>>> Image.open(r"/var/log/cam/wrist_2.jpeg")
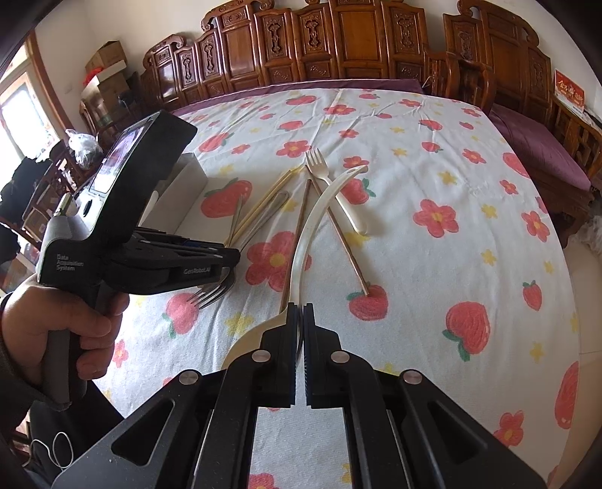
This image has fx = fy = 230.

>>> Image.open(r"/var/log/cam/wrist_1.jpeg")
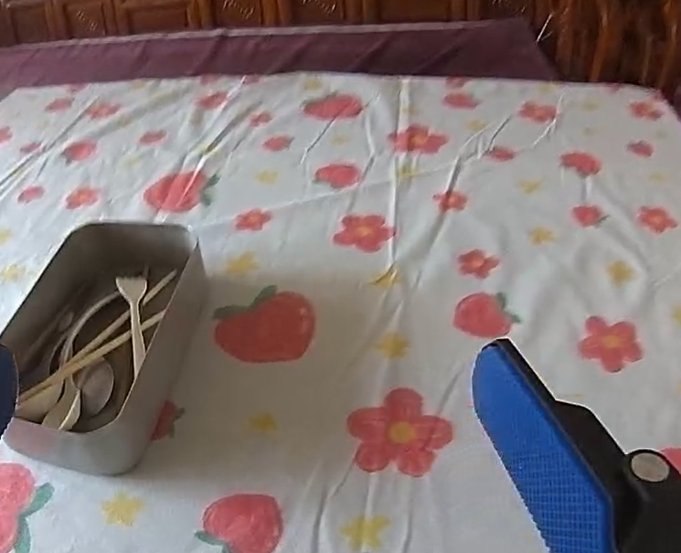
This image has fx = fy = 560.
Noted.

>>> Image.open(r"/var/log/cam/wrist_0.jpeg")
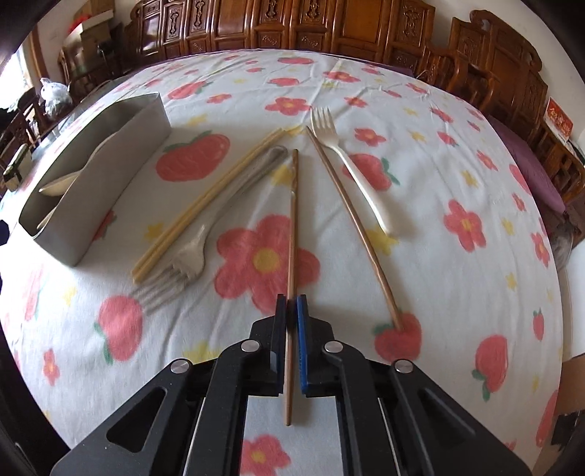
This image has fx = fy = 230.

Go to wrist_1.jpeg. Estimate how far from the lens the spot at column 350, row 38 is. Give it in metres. 1.21 metres
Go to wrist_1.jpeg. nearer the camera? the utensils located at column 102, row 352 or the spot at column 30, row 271 The utensils located at column 102, row 352
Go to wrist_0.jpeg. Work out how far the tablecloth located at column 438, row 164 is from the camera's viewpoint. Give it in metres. 0.20 metres
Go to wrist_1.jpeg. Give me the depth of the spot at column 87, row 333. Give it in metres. 0.41 metres
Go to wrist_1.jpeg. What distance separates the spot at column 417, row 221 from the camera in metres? 0.53 metres
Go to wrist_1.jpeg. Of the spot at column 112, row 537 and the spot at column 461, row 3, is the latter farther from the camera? Yes
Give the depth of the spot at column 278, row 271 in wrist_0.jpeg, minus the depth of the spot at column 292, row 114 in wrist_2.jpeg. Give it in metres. -0.30 metres
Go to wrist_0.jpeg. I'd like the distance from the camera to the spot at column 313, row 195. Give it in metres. 0.17 metres
